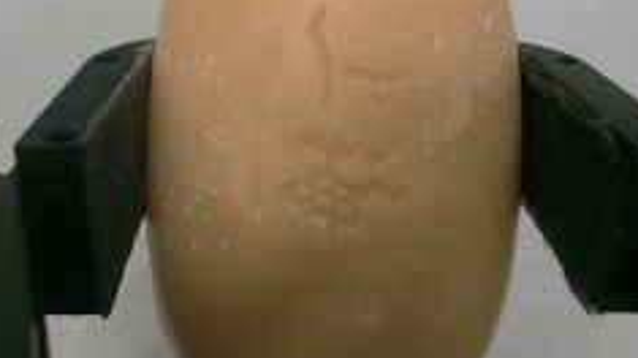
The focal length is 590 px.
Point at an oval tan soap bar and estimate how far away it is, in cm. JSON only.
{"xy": [335, 104], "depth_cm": 8.1}
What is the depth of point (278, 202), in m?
0.080
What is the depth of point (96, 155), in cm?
7.6
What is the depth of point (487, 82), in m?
0.089
